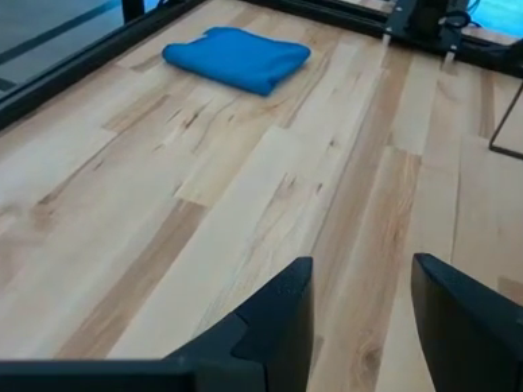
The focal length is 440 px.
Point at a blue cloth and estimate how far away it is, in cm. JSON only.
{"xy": [237, 58], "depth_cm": 57.2}
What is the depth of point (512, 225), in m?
0.448
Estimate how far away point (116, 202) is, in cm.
38.0
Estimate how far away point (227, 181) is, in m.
0.424
